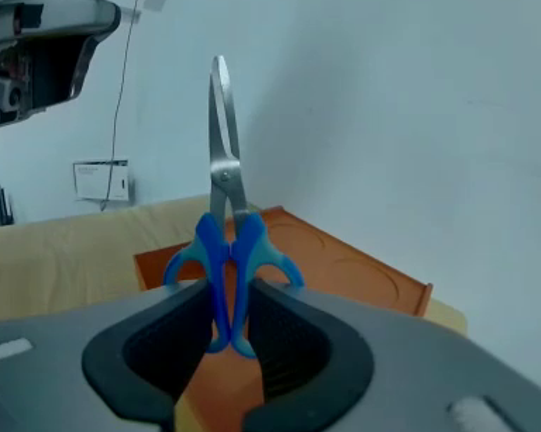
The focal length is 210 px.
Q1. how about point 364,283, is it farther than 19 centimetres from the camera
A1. yes

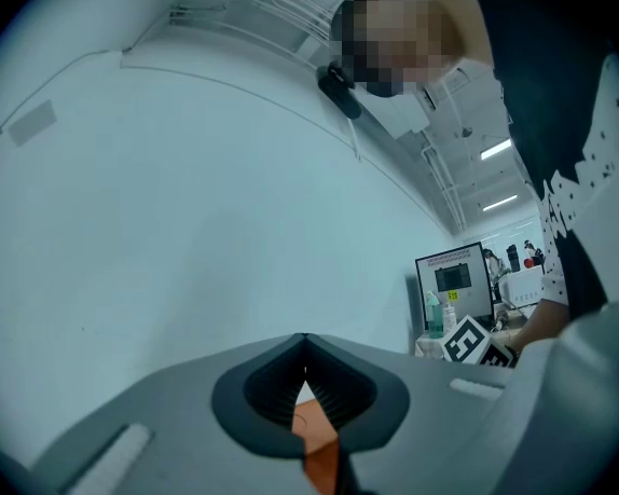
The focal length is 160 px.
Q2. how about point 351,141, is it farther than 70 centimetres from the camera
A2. yes

